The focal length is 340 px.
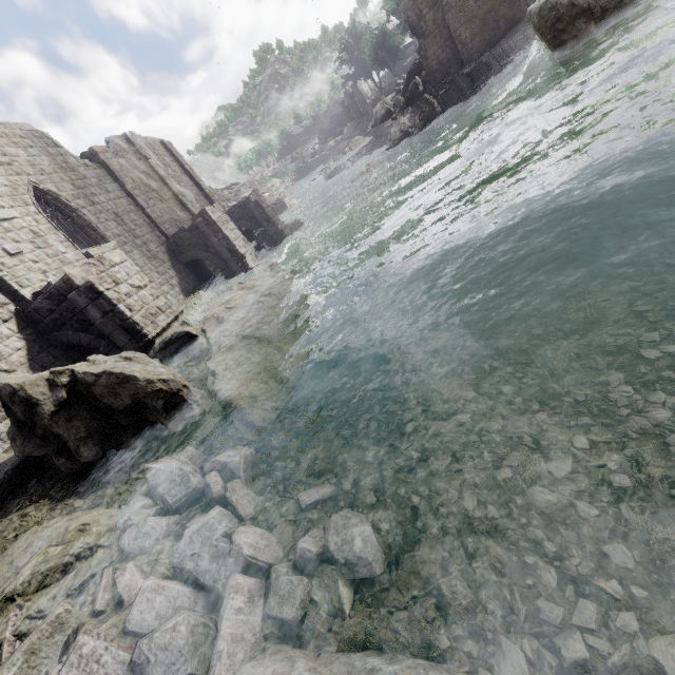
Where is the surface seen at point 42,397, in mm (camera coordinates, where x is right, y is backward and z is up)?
(-5357, -6133, -1083)

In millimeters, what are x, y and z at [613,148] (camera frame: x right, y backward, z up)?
(6356, -7777, 4363)

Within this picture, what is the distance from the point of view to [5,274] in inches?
412

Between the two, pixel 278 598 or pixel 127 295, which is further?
pixel 127 295

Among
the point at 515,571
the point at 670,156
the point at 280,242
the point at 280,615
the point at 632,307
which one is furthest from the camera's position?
the point at 280,242

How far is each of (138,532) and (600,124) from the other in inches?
535

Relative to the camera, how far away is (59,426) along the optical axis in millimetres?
6207

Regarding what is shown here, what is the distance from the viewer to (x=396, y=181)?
19422 millimetres

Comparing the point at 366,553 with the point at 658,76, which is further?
the point at 658,76

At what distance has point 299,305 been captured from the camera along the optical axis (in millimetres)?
8336

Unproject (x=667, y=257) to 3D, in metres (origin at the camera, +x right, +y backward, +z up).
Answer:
(4.35, -4.46, 1.05)

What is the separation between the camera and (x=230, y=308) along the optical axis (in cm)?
1022

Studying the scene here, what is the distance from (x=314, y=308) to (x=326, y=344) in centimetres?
130

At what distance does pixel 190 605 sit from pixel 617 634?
3.45 metres

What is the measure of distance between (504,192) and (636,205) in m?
4.17

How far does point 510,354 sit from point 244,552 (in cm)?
389

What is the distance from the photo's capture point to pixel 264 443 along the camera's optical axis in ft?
17.1

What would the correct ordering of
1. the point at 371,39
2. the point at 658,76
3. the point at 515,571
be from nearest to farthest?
the point at 515,571 → the point at 658,76 → the point at 371,39

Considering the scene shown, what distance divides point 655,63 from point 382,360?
39.7ft

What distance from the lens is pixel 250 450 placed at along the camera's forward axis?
4.91 m

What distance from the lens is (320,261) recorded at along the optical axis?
11.0 metres

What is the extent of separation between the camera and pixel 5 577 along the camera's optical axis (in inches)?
171
